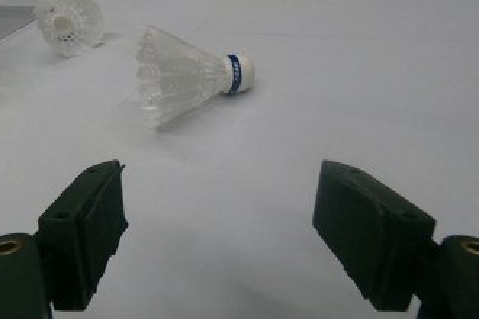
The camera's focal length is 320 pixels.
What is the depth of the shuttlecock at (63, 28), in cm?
30.5
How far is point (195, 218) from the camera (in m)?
0.156
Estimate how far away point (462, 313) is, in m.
0.052
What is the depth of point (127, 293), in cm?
13.4
